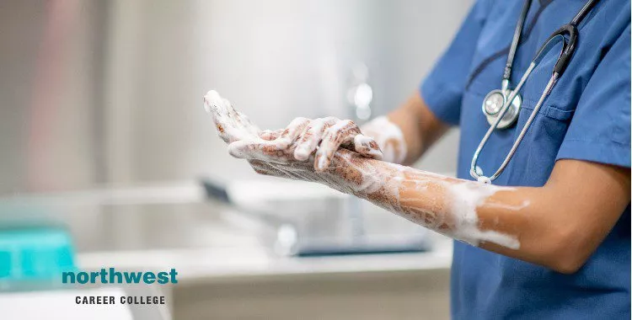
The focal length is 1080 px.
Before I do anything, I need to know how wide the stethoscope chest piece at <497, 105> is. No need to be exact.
4 cm
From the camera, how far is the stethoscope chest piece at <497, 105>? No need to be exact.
118 cm
